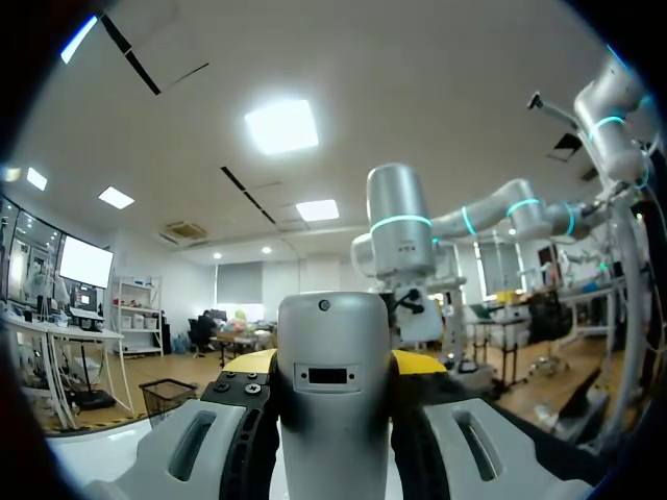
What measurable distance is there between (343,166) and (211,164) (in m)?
1.60

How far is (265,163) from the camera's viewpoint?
2290 mm

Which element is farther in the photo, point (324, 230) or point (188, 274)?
point (188, 274)

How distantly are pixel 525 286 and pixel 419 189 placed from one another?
549.1 centimetres

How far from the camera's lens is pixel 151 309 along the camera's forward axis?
3321 millimetres

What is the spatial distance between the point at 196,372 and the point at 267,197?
301.7cm

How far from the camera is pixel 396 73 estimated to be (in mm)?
1268

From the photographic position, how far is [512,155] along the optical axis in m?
2.03

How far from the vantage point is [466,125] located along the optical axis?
1.74 meters

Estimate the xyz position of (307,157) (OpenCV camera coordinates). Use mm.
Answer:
(-348, -1133, 2307)

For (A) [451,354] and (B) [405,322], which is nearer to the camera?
(B) [405,322]

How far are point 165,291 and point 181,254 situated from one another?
3.292ft

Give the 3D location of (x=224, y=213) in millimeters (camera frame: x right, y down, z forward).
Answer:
(-1884, -741, 3257)

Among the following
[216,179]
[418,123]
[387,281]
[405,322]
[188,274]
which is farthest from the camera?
[188,274]

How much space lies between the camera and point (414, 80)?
1.32 metres

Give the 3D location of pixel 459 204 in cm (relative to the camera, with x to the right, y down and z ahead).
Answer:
(215.2, -95.1, 345.8)

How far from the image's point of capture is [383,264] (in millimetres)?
309

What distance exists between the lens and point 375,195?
13.52 inches

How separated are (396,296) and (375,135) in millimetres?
2203

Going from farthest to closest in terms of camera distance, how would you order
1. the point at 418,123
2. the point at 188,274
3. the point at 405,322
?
the point at 188,274
the point at 418,123
the point at 405,322

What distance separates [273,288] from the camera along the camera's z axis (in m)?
5.15

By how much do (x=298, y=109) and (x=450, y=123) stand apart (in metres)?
1.52

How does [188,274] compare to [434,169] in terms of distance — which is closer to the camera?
[434,169]
